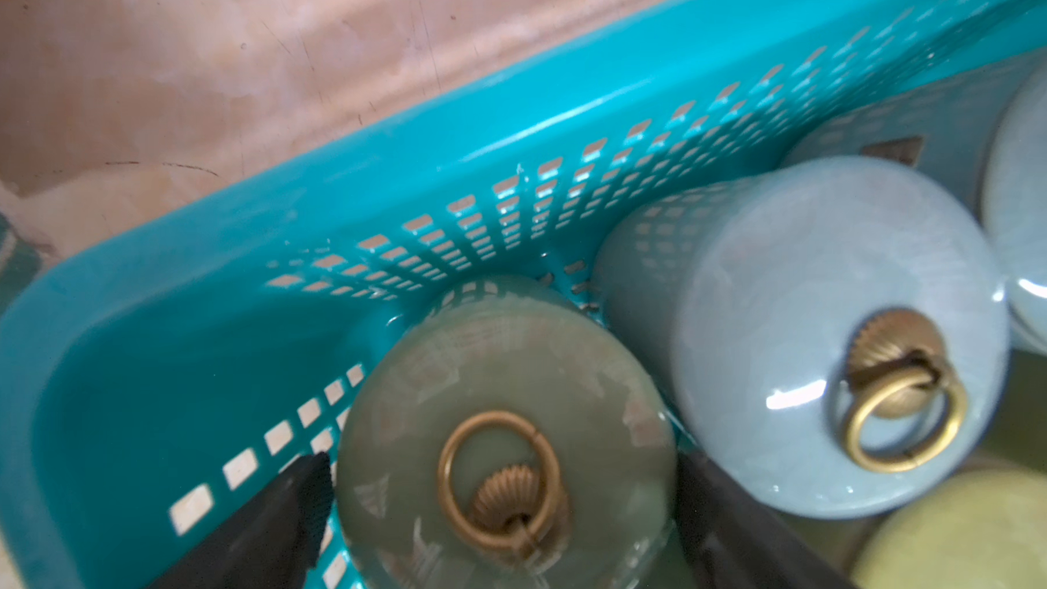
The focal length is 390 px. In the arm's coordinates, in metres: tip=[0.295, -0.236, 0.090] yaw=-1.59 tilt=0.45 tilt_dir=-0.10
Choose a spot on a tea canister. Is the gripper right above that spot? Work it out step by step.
Tea canister: pixel (509, 448)
Going straight down, the gripper lands at: (497, 475)
Offset right in the picture ~ 0.002 m
Offset up in the picture ~ 0.013 m
Picture right, in the arm's axes = (cos(yaw), sin(yaw)) = (cos(-1.59), sin(-1.59)) = (-0.019, -1.000)
Picture up, in the arm's axes = (-sin(yaw), cos(yaw)) = (1.000, -0.019)
Move = offset right * picture right + offset up * picture up = 0.002 * (-0.019, -1.000) + 0.013 * (1.000, -0.019) = (0.013, -0.002) m
New position = tip + move = (0.295, -0.236) + (0.013, -0.002) = (0.308, -0.238) m
Length of the move = sqrt(0.013**2 + (-0.002)**2) = 0.013 m
Lined up (within 0.02 m)? 0.013 < 0.02, so yes
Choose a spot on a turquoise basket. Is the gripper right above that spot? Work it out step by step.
Turquoise basket: pixel (177, 364)
Going straight down, the gripper lands at: (497, 475)
Offset right in the picture ~ -0.074 m
Offset up in the picture ~ 0.028 m
Picture right, in the arm's axes = (cos(yaw), sin(yaw)) = (cos(-1.59), sin(-1.59)) = (-0.019, -1.000)
Picture up, in the arm's axes = (-sin(yaw), cos(yaw)) = (1.000, -0.019)
Move = offset right * picture right + offset up * picture up = -0.074 * (-0.019, -1.000) + 0.028 * (1.000, -0.019) = (0.029, 0.073) m
New position = tip + move = (0.295, -0.236) + (0.029, 0.073) = (0.324, -0.163) m
Length of the move = sqrt(0.029**2 + 0.073**2) = 0.079 m
Lined up (within 0.02 m)? 0.079 >= 0.02, so no
